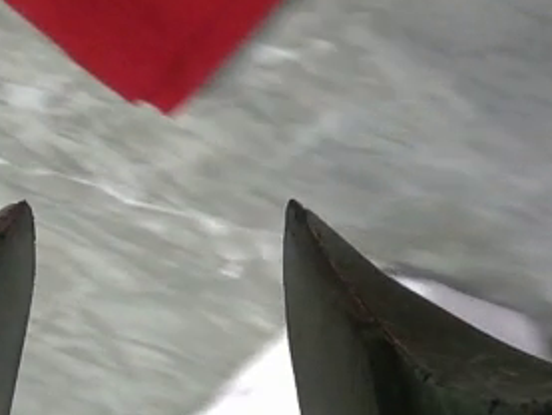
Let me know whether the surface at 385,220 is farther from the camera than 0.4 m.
Nope
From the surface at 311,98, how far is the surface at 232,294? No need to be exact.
0.08 m
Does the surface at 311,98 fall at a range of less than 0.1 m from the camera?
Nope
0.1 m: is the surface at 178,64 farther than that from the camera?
Yep
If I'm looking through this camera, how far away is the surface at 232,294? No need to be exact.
0.27 m
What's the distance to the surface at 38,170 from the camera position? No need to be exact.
0.25 m
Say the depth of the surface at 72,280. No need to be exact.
0.28 m
